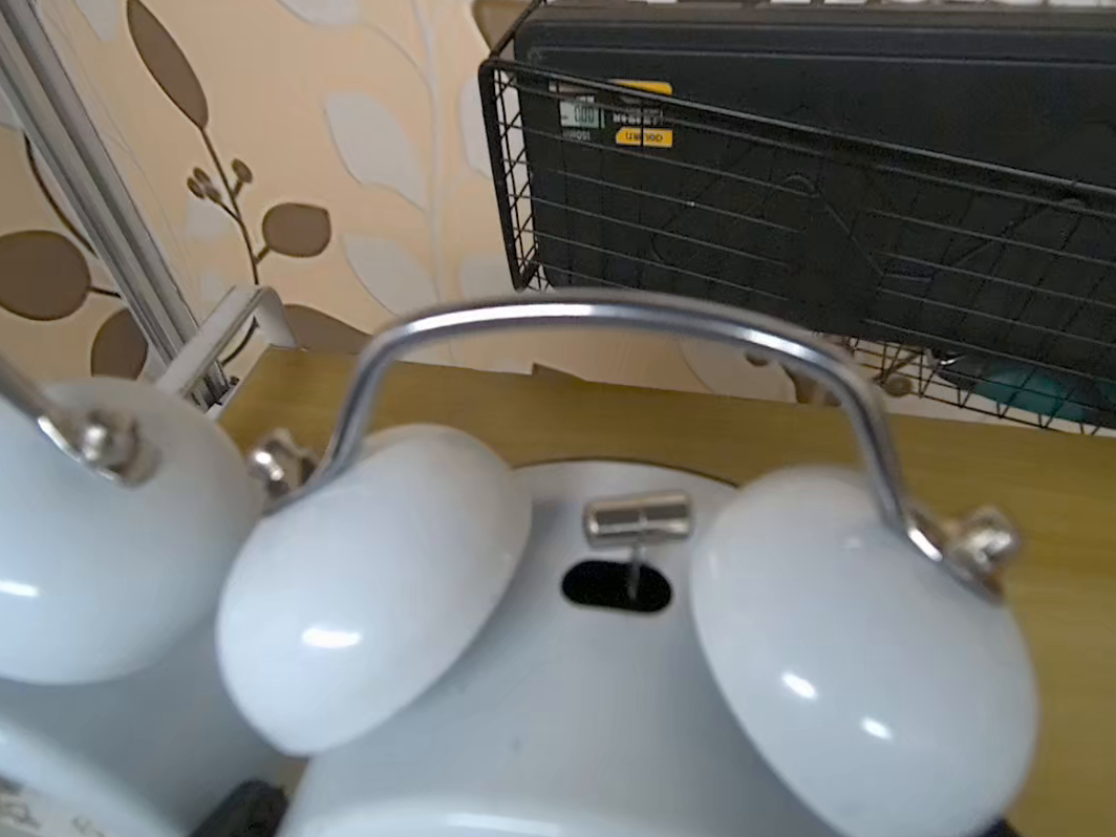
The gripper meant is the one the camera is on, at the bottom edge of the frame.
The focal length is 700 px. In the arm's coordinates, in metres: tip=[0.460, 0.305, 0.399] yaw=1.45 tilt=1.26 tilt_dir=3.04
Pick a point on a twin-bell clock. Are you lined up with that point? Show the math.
Twin-bell clock: at (593, 677)
Spot straight below the gripper: (585, 824)
Gap right in the image ~ 0.003 m
Gap up in the image ~ 0.000 m
Image right, in the arm's axes = (cos(yaw), sin(yaw)) = (cos(1.45), sin(1.45)) = (0.121, 0.993)
Image up, in the arm's axes = (-sin(yaw), cos(yaw)) = (-0.993, 0.121)
Move = gap right * image right + gap up * image up = 0.003 * (0.121, 0.993) + 0.000 * (-0.993, 0.121) = (0.000, 0.003) m
Target = tip + move = (0.460, 0.305) + (0.000, 0.003) = (0.460, 0.308) m
Distance to move = sqrt(0.000**2 + 0.003**2) = 0.003 m
Lined up (within 0.02 m)? 0.003 < 0.02, so yes
